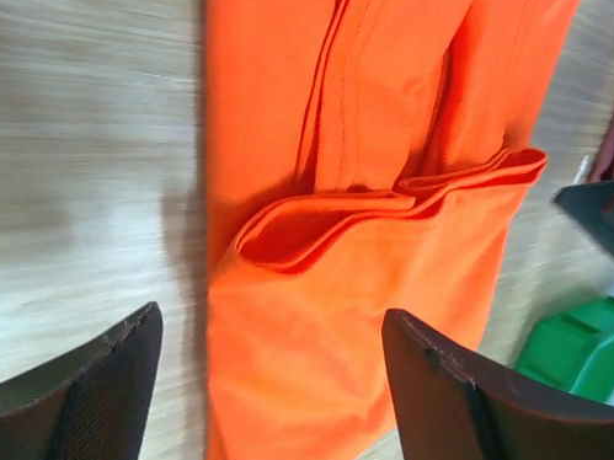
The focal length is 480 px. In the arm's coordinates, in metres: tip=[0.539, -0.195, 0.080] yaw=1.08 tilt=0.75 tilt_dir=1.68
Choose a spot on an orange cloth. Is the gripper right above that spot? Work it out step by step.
Orange cloth: at (377, 85)
Going straight down, the gripper lands at: (182, 244)
Error right in the picture ≈ 0.097 m
Error up in the picture ≈ 0.053 m
Picture right, in the arm's axes = (cos(yaw), sin(yaw)) = (cos(1.08), sin(1.08)) = (0.471, 0.882)
Picture up, in the arm's axes = (-sin(yaw), cos(yaw)) = (-0.882, 0.471)
Move = error right * picture right + error up * picture up = 0.097 * (0.471, 0.882) + 0.053 * (-0.882, 0.471) = (-0.001, 0.111) m
Goal = tip + move = (0.539, -0.195) + (-0.001, 0.111) = (0.538, -0.084) m
Length of the move = sqrt((-0.001)^2 + 0.111^2) = 0.111 m
Lined up (within 0.02 m)? 0.111 >= 0.02, so no
